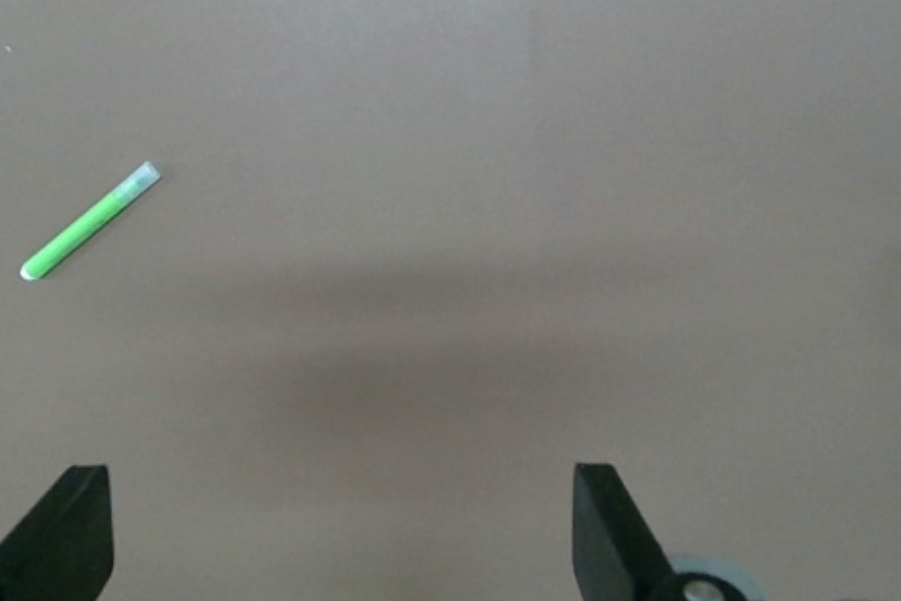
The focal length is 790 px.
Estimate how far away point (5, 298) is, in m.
0.608
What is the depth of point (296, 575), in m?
0.629
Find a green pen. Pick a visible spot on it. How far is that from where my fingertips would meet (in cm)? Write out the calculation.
Where the fingertips would meet: at (343, 481), depth ≈ 16.4 cm
Green pen: at (96, 217), depth ≈ 58.9 cm
Ahead = object depth − fingertip depth = 58.9 − 16.4 = 42.5 cm
Right of the fingertips ≈ -21.3 cm
Down from the fingertips ≈ -3.8 cm
Total distance = √(ahead² + right² + down²) = √(42.5² + (-21.3)² + (-3.8)²) = 47.7 cm
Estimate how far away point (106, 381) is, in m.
0.613
